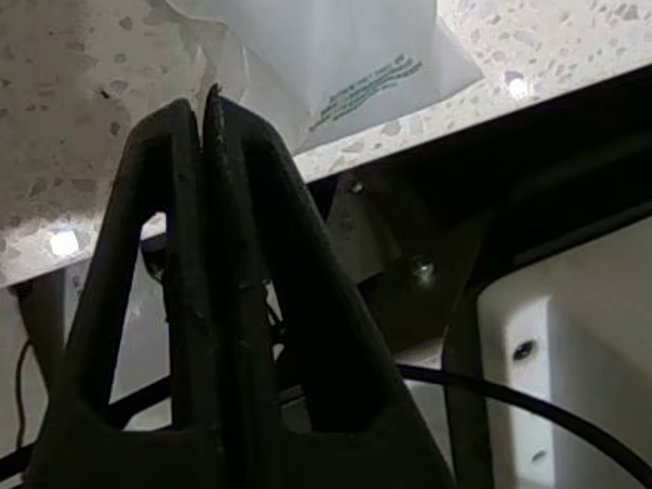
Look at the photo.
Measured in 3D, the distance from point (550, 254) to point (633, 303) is 4.0 centimetres.
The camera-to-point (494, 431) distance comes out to 42.0 centimetres.
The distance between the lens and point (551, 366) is 40.9 centimetres.
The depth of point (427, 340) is 38.3 centimetres.
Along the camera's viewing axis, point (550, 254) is 41.0 centimetres out.
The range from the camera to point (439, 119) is 23.8 centimetres.
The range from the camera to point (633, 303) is 38.3 centimetres.
